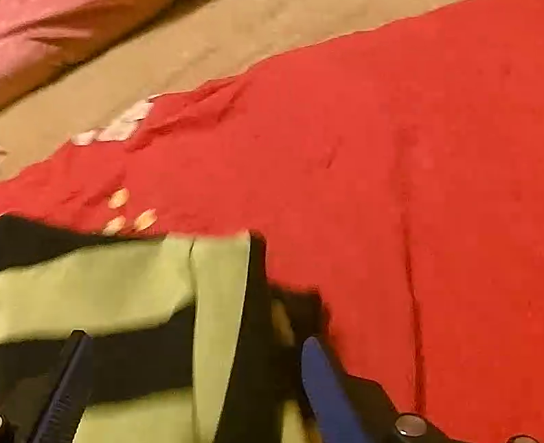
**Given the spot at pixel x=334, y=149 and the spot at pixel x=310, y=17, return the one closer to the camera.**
It looks like the spot at pixel x=334, y=149 is nearer.

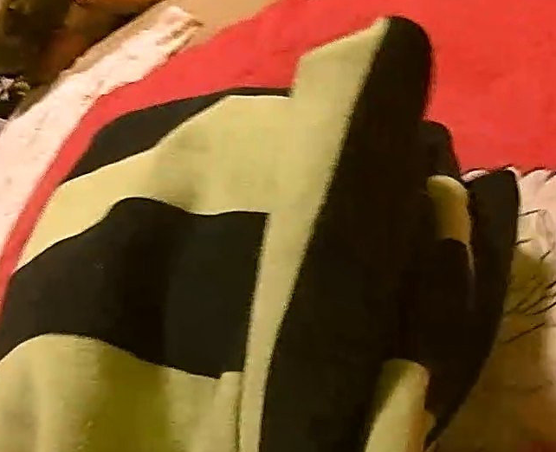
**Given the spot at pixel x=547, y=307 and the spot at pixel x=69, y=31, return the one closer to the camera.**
It looks like the spot at pixel x=547, y=307 is nearer.

